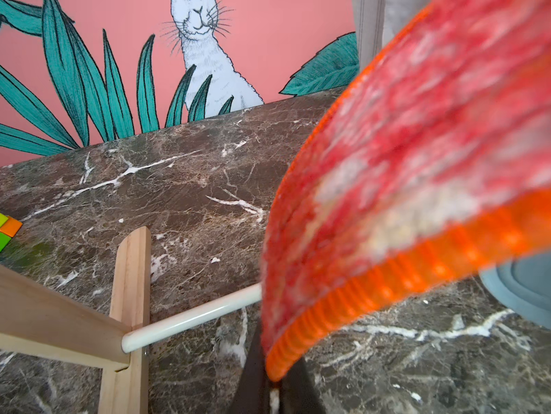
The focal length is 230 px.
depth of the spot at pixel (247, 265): 235 mm
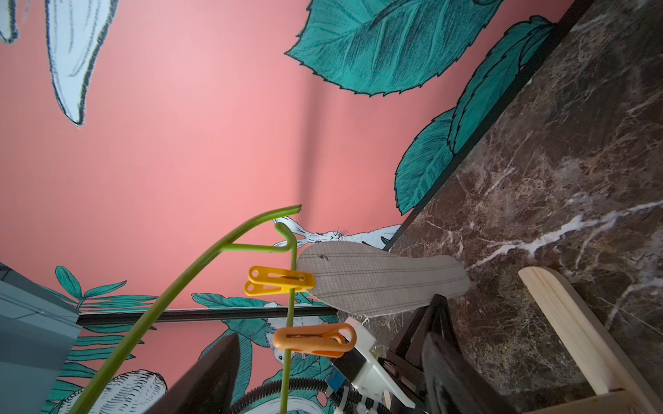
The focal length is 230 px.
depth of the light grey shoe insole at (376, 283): 236 mm
